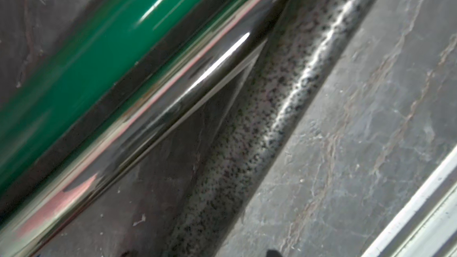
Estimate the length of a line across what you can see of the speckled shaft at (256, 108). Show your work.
Physical size ≈ 2.0 cm
Opposite edges: (237, 96), (292, 130)
Apparent size = sqrt((292 - 237)^2 + (130 - 96)^2) = 65 px
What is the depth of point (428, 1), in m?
0.121
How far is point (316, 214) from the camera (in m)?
0.143
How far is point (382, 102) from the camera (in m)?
0.131
